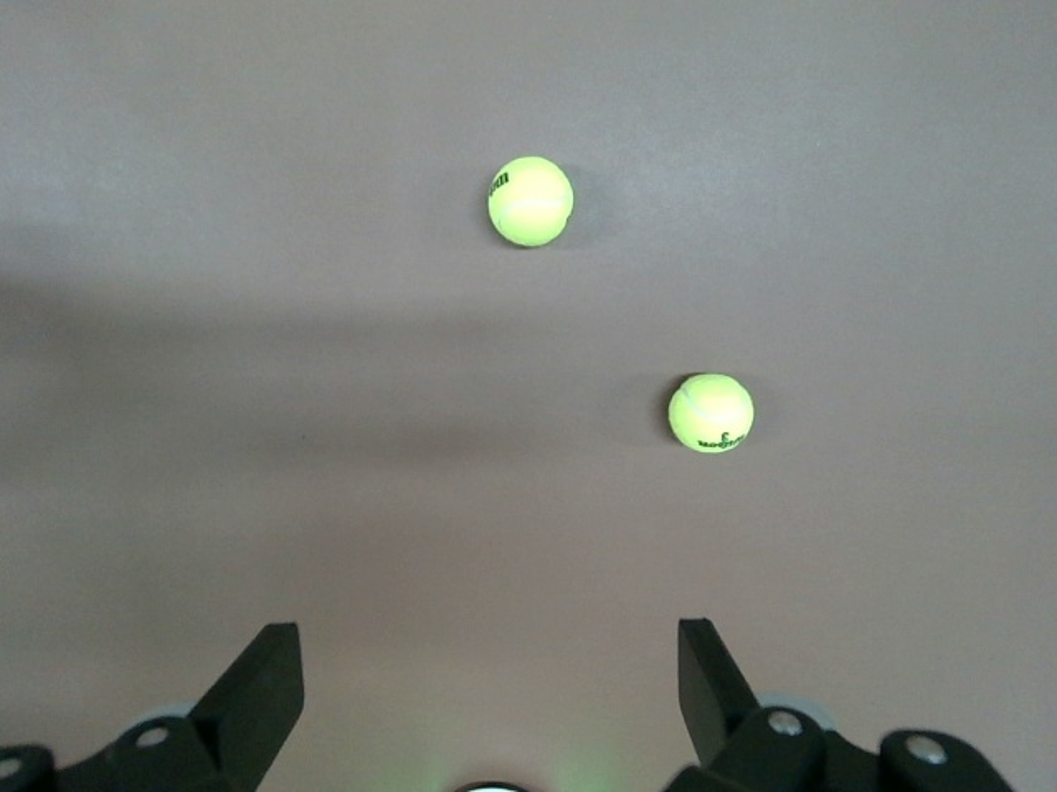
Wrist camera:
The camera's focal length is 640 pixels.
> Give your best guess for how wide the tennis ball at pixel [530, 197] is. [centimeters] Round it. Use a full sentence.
Width-wise, the tennis ball at pixel [530, 197] comes in at 7 cm.
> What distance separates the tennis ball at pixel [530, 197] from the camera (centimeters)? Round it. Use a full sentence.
From the viewpoint of this photo, the tennis ball at pixel [530, 197] is 48 cm away.
